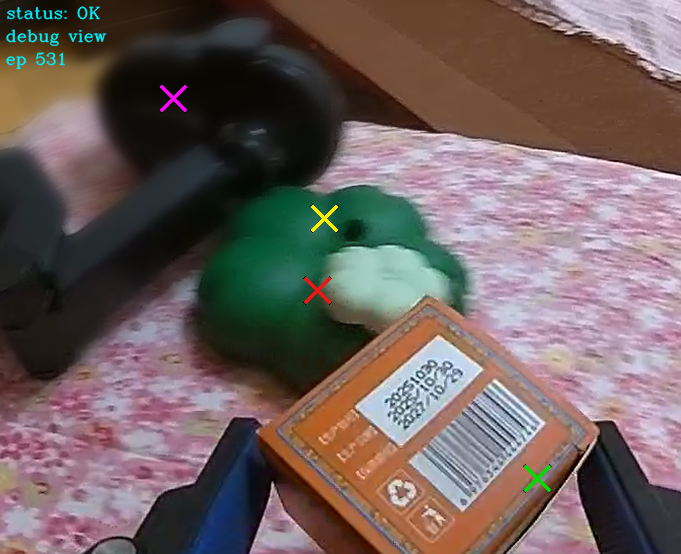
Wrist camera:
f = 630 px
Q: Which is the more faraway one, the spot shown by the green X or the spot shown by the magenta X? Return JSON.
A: {"answer": "spot shown by the magenta X"}
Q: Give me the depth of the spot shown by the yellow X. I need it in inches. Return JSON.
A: {"answer_in": 9.0}
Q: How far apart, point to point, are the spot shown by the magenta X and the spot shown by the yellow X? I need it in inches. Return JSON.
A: {"answer_in": 3.2}
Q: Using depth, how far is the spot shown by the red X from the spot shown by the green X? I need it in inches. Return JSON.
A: {"answer_in": 4.3}
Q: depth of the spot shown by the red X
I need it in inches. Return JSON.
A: {"answer_in": 7.6}
